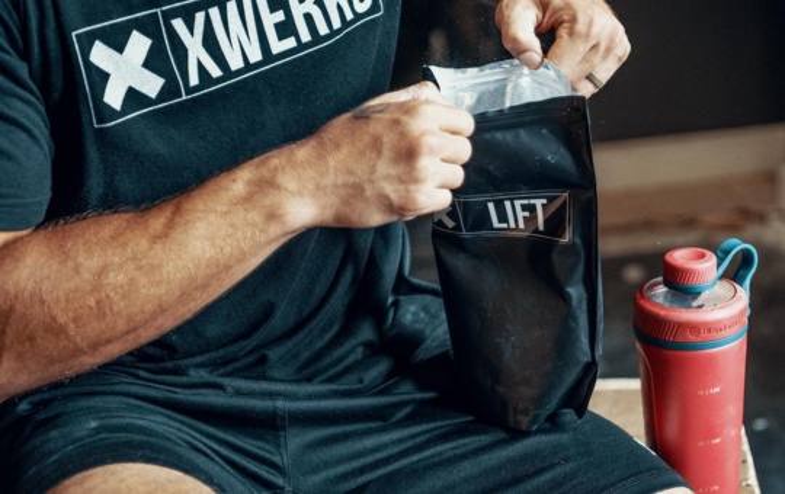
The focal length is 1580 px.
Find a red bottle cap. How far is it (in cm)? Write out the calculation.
Position in the image: (689, 266)
Edges: (663, 268), (715, 265)
Apparent span = √((715 - 663)² + (268 - 265)²) = 52 px
Physical span ≈ 4.0 cm
Distance = focal length × physical span / apparent span = 1580 × 4.0 / 52 = 121.5 cm
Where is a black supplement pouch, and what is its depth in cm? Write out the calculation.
Position in the image: (525, 263)
Edges: (522, 429), (528, 103)
Apparent span = √((528 - 522)² + (429 - 103)²) = 326 px
Physical span ≈ 23.3 cm
Distance = focal length × physical span / apparent span = 1580 × 23.3 / 326 = 112.9 cm
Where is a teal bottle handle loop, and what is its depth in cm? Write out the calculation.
Position in the image: (743, 265)
Edges: (727, 240), (749, 298)
Apparent span = √((749 - 727)² + (298 - 240)²) = 62 px
Physical span ≈ 5.0 cm
Distance = focal length × physical span / apparent span = 1580 × 5.0 / 62 = 127.4 cm
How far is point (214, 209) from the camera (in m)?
1.066
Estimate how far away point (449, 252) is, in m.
1.146
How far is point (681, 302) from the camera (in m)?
1.210
